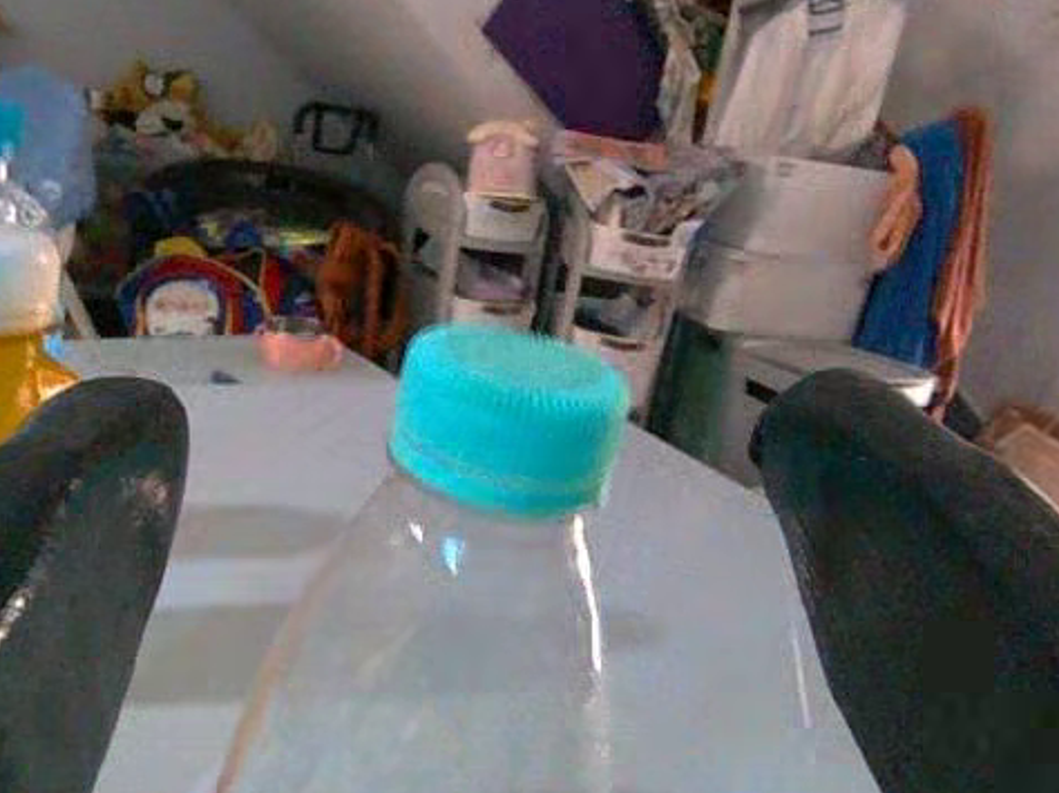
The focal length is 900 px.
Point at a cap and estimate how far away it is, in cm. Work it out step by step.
Pixel: (508, 421)
Edges: (399, 403), (619, 441)
Size in pixels = sqrt((619 - 399)^2 + (441 - 403)^2) = 223 px
Real size: about 2.6 cm
Distance = focal length * real size / size in pixels = 900 * 2.6 / 223 = 10.5 cm
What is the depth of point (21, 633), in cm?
6.0
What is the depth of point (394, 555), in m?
0.113
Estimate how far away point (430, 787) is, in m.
0.111
